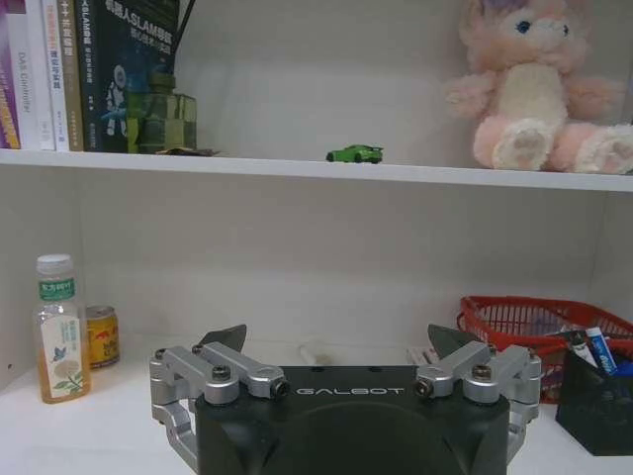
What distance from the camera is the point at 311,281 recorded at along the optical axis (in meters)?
0.74

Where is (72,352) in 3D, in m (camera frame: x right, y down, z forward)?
(-0.342, 0.152, 0.538)

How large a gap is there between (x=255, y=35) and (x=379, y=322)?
1.834 ft

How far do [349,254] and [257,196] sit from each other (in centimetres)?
20.0

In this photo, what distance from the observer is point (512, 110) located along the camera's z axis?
53.4 cm

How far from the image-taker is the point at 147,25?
1.931 ft

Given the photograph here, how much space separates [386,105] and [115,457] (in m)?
0.64

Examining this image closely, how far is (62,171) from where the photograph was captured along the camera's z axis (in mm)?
672

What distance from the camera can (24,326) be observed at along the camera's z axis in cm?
60.4

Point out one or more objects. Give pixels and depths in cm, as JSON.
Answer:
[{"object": "car", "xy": [355, 152], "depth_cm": 50.4}]

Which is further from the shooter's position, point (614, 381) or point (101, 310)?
point (101, 310)

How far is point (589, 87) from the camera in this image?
1.803ft

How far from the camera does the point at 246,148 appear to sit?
0.69 meters

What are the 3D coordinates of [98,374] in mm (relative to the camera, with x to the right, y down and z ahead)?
(-352, 210, 619)

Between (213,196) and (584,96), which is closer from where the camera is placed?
(584,96)

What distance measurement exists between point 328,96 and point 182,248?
38.6 cm

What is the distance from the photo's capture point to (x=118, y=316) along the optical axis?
765 millimetres
